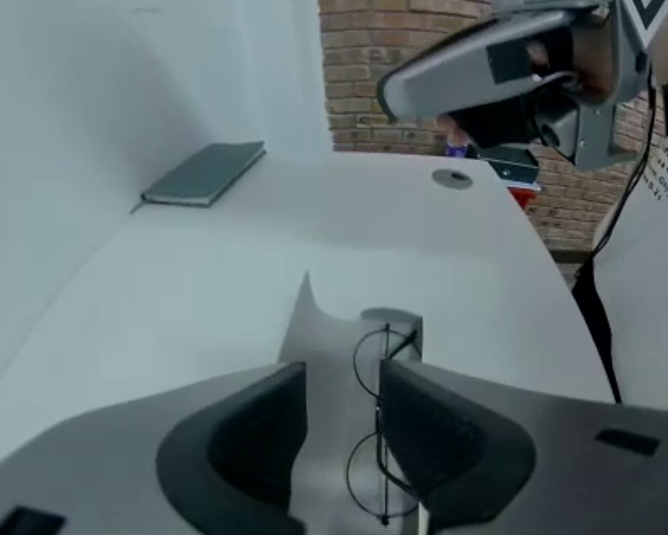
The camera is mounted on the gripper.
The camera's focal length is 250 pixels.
Which is farther out, the tabletop at pixel (308, 241) or the surface at (327, 281)?
=> tabletop at pixel (308, 241)
How far into the scene is the case at pixel (330, 332), counting from the camera in cm?
=> 21.5
Tell me how far into the scene the surface at (340, 64) sits, measured from the camera. Use cm.
=> 76.8
what depth is the surface at (451, 105) at
Use cm.
=> 11.4
What's the depth of the surface at (285, 73) in this frame in cm?
=> 64.6
How far away does the surface at (408, 49) sit from the point where this was shot in cm?
=> 68.7
